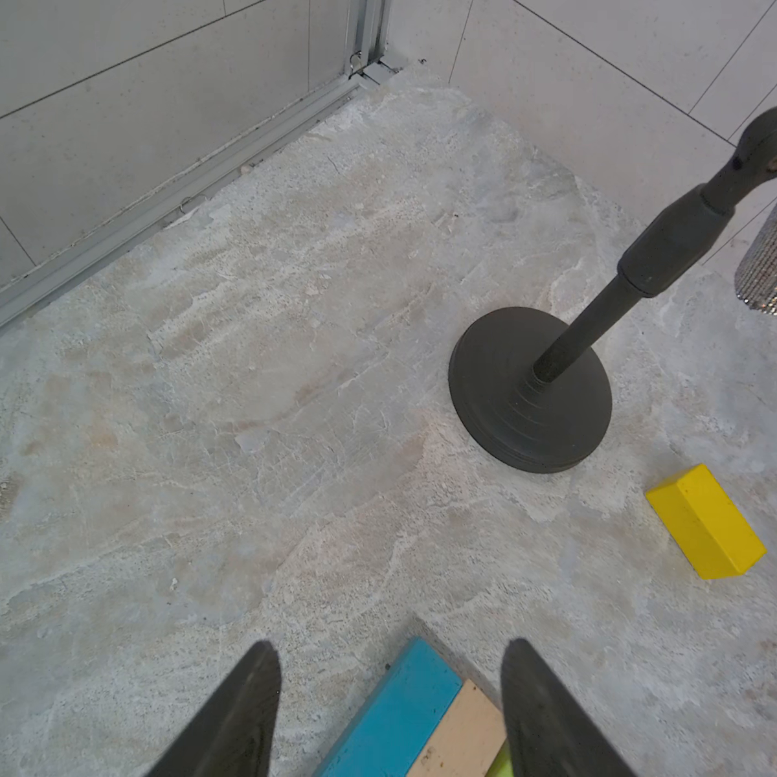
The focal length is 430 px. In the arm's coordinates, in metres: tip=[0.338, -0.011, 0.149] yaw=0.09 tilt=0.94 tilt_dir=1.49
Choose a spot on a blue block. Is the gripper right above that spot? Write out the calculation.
Blue block: at (386, 735)
Going straight down, the gripper lands at: (332, 642)
Gap right in the image ~ 0.025 m
Gap up in the image ~ -0.034 m
Image right, in the arm's axes = (cos(yaw), sin(yaw)) = (cos(0.09), sin(0.09)) = (0.996, 0.090)
Image up, in the arm's axes = (-sin(yaw), cos(yaw)) = (-0.090, 0.996)
Move = gap right * image right + gap up * image up = 0.025 * (0.996, 0.090) + (-0.034) * (-0.090, 0.996) = (0.028, -0.032) m
Goal = tip + move = (0.338, -0.011) + (0.028, -0.032) = (0.366, -0.043) m
Length of the move = sqrt(0.028**2 + (-0.032)**2) = 0.043 m
Lined up (within 0.02 m)? 0.043 >= 0.02, so no
